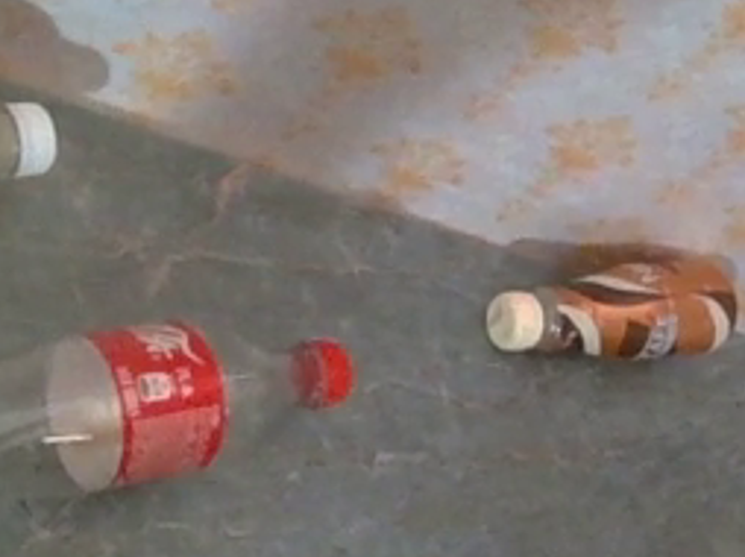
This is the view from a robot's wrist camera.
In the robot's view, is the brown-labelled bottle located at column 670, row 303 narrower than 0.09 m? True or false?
True.
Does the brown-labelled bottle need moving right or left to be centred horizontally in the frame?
Left.
